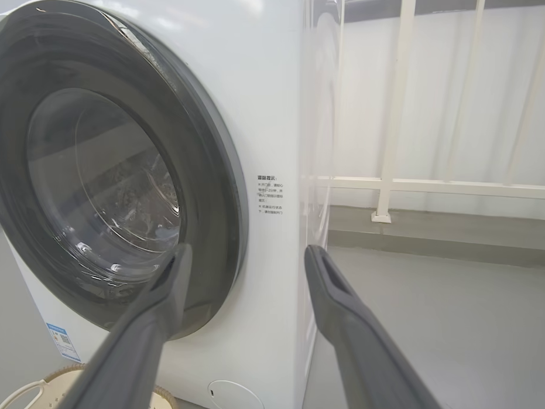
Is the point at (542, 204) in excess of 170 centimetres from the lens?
Nope
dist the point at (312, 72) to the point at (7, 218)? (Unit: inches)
21.7
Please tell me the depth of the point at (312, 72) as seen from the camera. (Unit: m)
0.322
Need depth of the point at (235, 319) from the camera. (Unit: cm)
41.9
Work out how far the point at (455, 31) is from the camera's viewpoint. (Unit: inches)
42.7
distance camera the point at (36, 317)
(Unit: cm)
79.5
